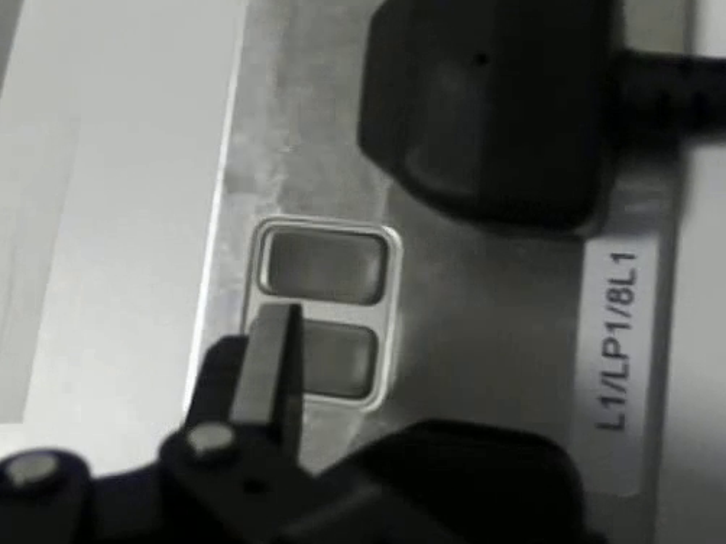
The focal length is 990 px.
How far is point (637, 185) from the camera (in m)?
0.17
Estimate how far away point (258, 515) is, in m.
0.10
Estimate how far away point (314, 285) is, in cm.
19.0
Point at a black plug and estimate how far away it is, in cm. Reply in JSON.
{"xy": [509, 93], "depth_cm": 15.8}
